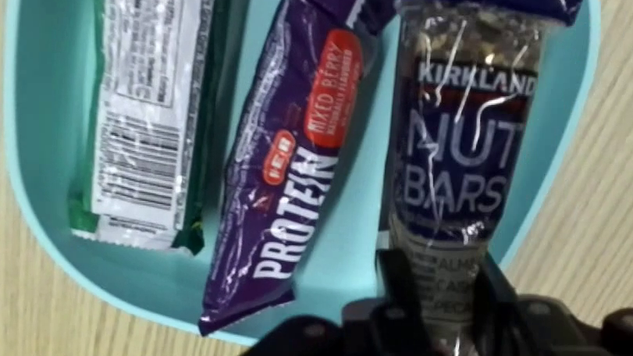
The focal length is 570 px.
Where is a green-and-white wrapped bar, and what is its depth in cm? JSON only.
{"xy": [146, 107], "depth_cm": 18.3}
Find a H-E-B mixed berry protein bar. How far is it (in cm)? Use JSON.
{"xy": [296, 147], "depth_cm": 18.0}
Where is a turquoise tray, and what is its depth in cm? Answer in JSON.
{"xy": [337, 264], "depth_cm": 24.8}
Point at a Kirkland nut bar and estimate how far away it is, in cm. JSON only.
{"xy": [459, 130], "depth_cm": 13.3}
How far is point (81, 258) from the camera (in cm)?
21.7
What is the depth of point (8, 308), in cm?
25.5
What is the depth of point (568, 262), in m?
0.254
